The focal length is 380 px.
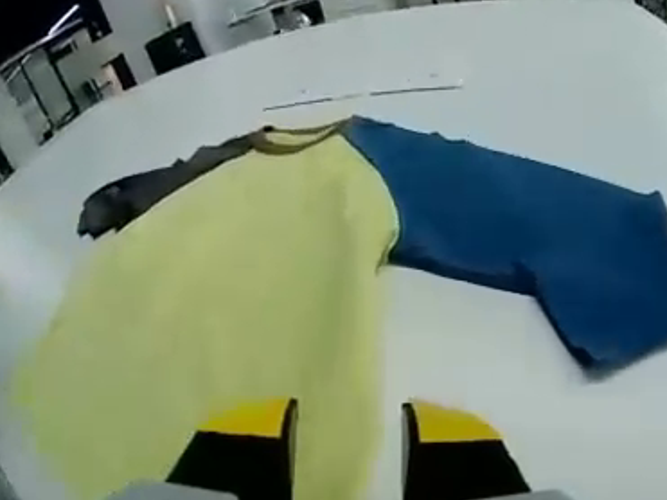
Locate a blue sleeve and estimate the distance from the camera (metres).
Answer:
(540, 240), 0.218 metres

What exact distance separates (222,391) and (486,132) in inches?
12.28

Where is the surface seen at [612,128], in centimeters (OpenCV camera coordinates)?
(26.6, -11.1, 27.6)

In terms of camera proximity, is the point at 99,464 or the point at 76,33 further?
the point at 76,33

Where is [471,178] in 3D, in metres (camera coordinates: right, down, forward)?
(0.109, -0.055, 0.281)

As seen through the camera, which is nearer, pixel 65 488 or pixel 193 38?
pixel 65 488

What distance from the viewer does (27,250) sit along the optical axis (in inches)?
19.21

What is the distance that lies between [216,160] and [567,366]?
1.364 feet

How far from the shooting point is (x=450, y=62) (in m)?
0.49

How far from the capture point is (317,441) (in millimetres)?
173

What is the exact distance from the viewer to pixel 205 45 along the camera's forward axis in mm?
2323

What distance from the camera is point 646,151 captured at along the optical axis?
0.789ft

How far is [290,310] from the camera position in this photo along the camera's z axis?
9.51 inches

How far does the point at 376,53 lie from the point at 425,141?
0.36 meters

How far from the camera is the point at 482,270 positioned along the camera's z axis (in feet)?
0.71

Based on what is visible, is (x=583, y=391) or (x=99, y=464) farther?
(x=99, y=464)

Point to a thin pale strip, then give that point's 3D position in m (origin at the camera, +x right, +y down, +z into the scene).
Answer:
[360,94], at (0.036, -0.207, 0.476)

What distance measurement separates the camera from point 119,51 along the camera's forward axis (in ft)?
8.40

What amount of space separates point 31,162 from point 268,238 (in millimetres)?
1490
